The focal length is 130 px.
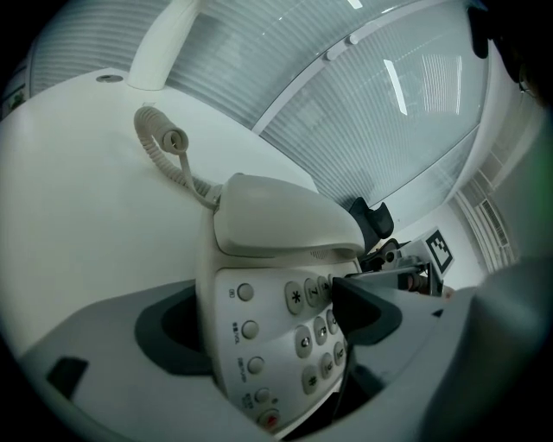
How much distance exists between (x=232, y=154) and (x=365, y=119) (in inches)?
20.75

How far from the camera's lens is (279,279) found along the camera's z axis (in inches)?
3.59

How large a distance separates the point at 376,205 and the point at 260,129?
3.482 feet

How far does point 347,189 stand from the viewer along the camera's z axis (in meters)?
0.730

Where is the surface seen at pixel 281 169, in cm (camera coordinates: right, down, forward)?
(1.2, -14.1, 34.8)

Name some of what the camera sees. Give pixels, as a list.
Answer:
- glass partition (346, 113)

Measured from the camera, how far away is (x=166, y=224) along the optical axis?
0.107 metres

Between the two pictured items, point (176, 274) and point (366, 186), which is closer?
point (176, 274)

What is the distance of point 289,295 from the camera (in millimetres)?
91

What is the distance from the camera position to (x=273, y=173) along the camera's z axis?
0.310 meters

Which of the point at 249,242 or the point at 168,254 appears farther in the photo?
the point at 168,254

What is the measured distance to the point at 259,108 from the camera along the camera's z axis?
0.321 metres

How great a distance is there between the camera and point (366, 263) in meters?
1.094

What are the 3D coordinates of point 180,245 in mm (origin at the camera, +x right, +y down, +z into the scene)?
(-94, 25, 108)

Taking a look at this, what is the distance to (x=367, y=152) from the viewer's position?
1.680 feet

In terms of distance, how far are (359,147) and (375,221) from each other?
1.861ft

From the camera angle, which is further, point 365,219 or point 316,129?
point 365,219

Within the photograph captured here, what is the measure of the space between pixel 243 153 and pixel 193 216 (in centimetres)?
19.2
